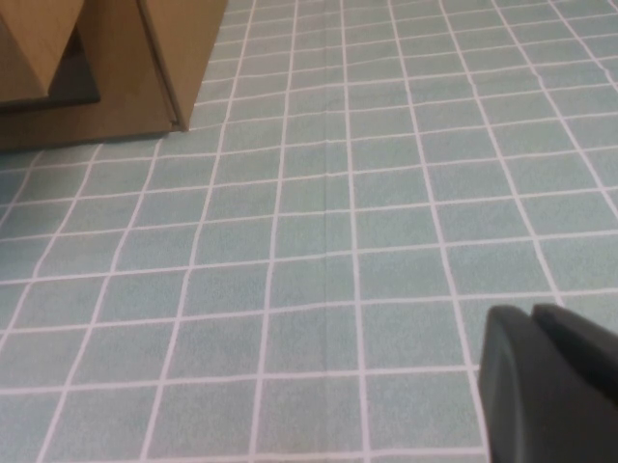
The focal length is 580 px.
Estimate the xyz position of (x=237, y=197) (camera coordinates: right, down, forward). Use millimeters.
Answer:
(-42, -31, 388)

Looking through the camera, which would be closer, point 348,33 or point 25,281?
point 25,281

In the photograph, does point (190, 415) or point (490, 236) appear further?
point (490, 236)

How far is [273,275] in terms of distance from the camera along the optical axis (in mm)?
327

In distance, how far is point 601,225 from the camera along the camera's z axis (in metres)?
0.324

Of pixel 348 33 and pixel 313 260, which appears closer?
pixel 313 260

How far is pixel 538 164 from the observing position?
1.221 feet

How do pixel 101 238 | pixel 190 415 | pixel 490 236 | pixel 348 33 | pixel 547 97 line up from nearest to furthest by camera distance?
pixel 190 415, pixel 490 236, pixel 101 238, pixel 547 97, pixel 348 33

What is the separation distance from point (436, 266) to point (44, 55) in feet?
0.712

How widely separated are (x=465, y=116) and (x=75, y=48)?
0.282m

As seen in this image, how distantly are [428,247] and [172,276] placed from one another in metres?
0.147

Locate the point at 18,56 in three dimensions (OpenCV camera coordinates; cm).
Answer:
(-11.6, -7.8, 24.2)

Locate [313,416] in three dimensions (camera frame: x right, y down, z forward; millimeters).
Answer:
(6, 76, 256)

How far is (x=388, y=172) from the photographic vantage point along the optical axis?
0.387 m

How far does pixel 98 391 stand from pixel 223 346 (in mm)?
62

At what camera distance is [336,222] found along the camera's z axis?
355 mm

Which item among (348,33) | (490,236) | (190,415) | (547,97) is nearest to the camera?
(190,415)

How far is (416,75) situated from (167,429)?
0.350 meters

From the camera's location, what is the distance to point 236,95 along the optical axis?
1.638 ft

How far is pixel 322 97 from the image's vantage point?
0.476 meters

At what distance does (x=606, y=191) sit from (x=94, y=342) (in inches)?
11.86

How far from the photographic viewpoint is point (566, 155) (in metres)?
0.376

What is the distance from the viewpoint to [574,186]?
35.2 centimetres
